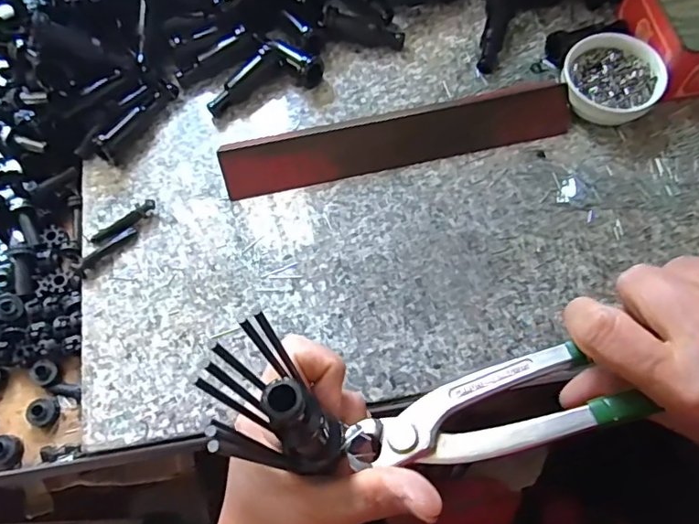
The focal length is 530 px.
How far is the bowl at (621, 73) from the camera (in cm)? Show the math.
Opposite edges: (561, 79), (668, 79)
True span ≈ 8.1 cm
Span in pixels = 668 - 561 = 107 px
Depth = focal length × true span / span in pixels = 530 × 8.1 / 107 = 40.1 cm
